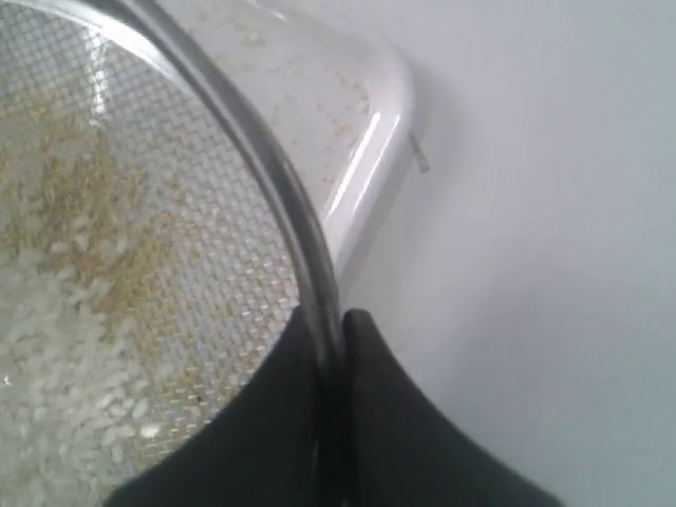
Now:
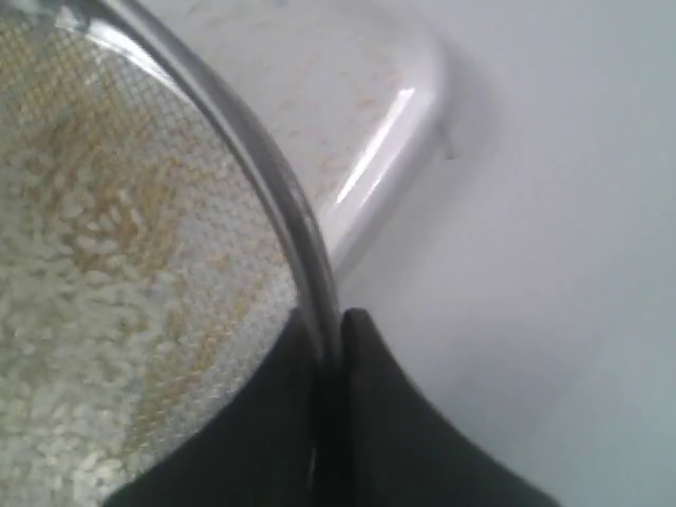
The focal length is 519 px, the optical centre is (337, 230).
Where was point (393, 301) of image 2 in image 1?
[395, 312]
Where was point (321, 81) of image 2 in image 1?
[292, 119]
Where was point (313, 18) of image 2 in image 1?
[275, 64]
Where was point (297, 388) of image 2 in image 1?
on the gripper
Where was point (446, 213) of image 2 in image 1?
[430, 221]
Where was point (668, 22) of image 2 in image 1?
out of view
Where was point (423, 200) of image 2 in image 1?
[406, 212]
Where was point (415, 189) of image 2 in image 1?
[397, 203]
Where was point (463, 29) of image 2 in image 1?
[415, 48]
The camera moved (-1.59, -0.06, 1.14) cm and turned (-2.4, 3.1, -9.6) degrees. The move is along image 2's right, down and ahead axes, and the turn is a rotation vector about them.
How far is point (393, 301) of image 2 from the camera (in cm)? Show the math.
Match in image 1: (395, 312)
Lens distortion: small
Corrected for the turn = (395, 312) rotated by (2.4, -3.1, 9.6) degrees = (354, 296)
Parallax in x = 354 - 393 = -39 px
Pixels from centre = 354 - 337 = 17 px
Depth = (focal length · move right - pixels from centre · move ahead) / parallax = (519 · (-1.59) - 17 · 1.14) / (-39) = (-825.21 - 19.38) / (-39) = -844.59 / (-39) = 21.7 cm
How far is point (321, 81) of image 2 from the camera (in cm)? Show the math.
Match in image 1: (292, 119)
Lens distortion: small
Corrected for the turn = (292, 119) rotated by (2.4, -3.1, 9.6) degrees = (284, 87)
Parallax in x = 284 - 321 = -37 px
Pixels from centre = 284 - 337 = -53 px
Depth = (focal length · move right - pixels from centre · move ahead) / parallax = (519 · (-1.59) - (-53) · 1.14) / (-37) = (-825.21 - (-60.42)) / (-37) = -764.79 / (-37) = 20.7 cm
